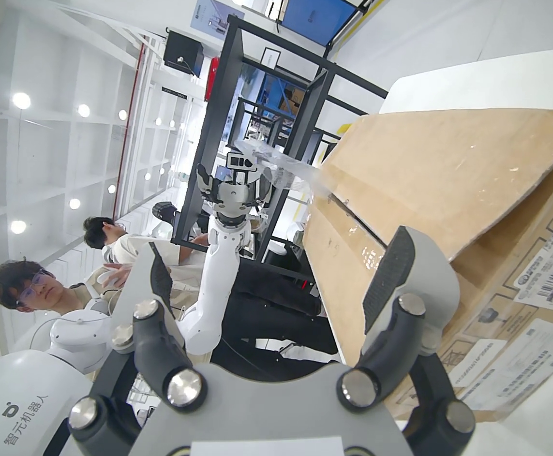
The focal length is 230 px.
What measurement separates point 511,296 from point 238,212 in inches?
16.53

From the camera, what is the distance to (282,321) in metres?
1.02

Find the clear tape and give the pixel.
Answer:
(362, 245)

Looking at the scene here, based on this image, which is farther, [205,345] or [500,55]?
[500,55]

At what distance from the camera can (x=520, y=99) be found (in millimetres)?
276

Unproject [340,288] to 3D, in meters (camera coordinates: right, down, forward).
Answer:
(0.072, 0.075, 0.273)

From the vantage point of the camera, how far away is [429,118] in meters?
0.21

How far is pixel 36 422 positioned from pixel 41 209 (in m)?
4.92

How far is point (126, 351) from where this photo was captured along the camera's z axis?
0.07m

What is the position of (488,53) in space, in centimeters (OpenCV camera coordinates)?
(98.6, -81.3, 95.4)

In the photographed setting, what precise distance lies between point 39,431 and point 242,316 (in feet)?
2.29

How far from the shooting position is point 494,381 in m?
0.18

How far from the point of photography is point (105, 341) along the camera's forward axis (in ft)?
1.69

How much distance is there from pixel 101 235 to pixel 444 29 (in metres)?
2.34

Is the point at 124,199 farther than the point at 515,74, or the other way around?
the point at 124,199

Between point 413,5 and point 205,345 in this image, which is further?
point 413,5

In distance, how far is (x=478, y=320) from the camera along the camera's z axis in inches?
5.65

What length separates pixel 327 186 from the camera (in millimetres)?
354
